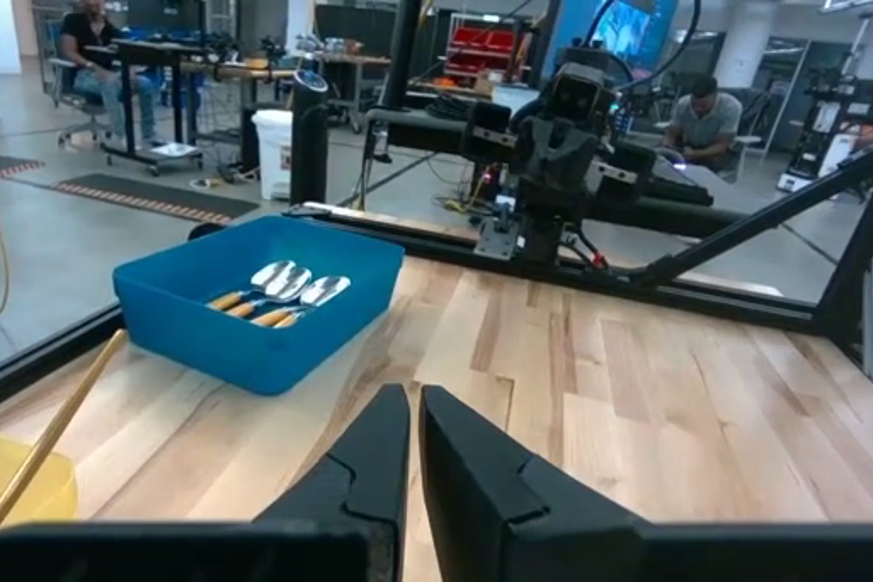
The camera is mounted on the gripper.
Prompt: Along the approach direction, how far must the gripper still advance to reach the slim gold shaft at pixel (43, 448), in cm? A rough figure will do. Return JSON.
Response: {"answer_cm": 13}

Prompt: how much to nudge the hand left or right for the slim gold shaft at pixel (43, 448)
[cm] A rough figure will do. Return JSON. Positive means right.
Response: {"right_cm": -16}

